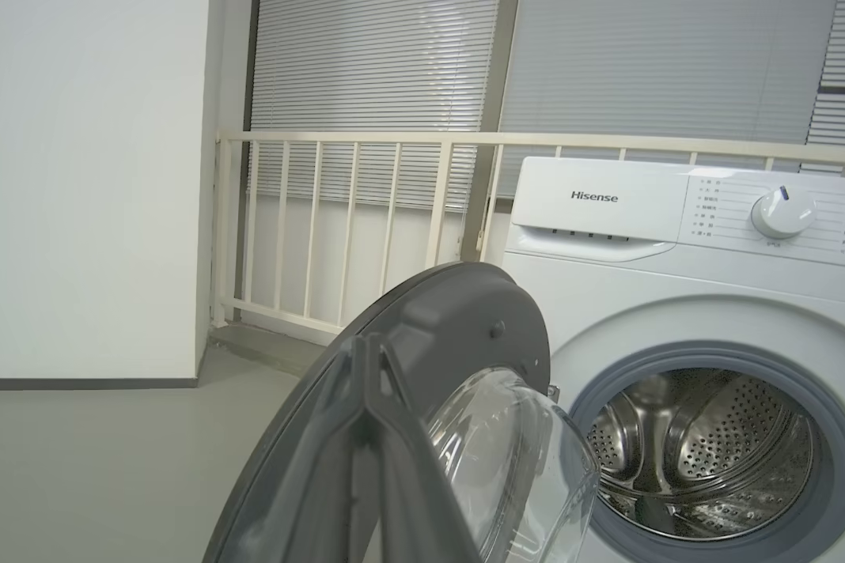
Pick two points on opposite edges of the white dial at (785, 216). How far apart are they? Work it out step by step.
Physical size ≈ 5.0 cm
Opposite edges: (772, 191), (795, 234)
Apparent size = √((795 - 772)² + (234 - 191)²) = 49 px
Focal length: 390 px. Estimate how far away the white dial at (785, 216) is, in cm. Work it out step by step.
Depth = focal length · physical size / apparent size = 390 · 5.0 / 49 = 39.8 cm
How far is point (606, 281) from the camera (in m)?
0.438
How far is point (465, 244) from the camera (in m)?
1.214
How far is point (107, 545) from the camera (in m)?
0.630
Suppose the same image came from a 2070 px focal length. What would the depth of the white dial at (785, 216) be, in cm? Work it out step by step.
Depth = focal length · physical size / apparent size = 2070 · 5.0 / 49 = 211.2 cm
